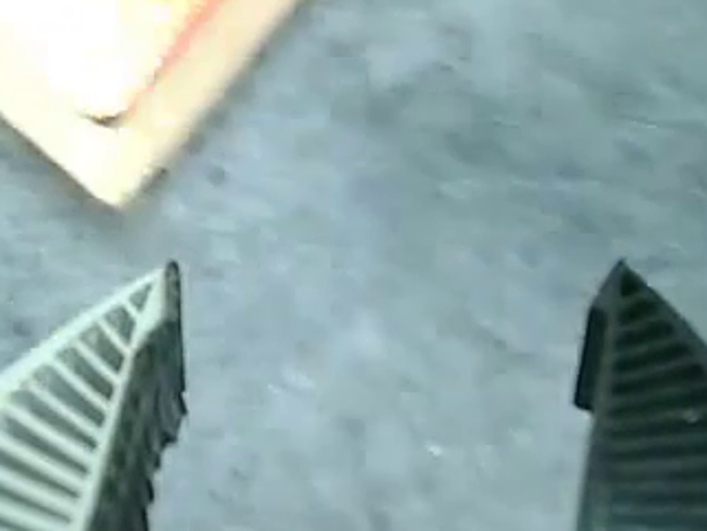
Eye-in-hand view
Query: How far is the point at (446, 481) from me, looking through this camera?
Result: 18.8 cm
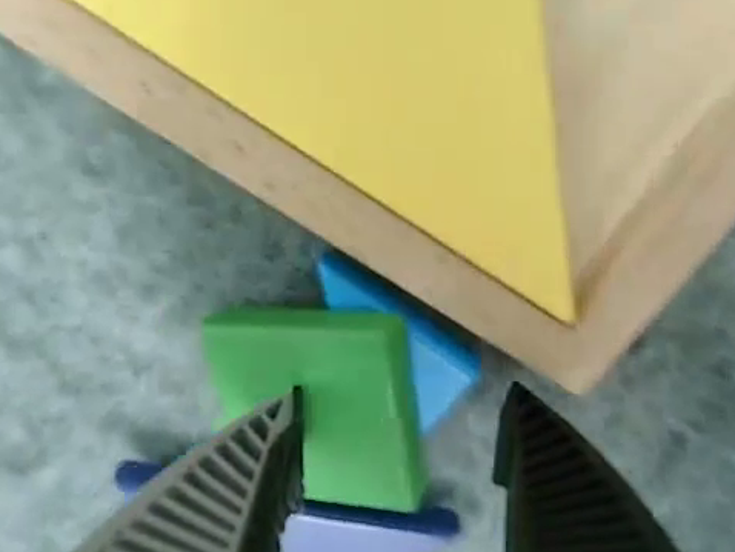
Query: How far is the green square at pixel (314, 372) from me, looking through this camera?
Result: 11.7 cm
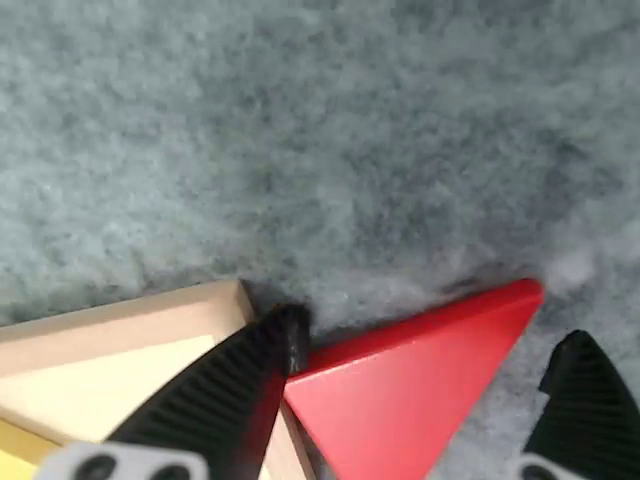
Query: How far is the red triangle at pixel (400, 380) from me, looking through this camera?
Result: 11.8 cm
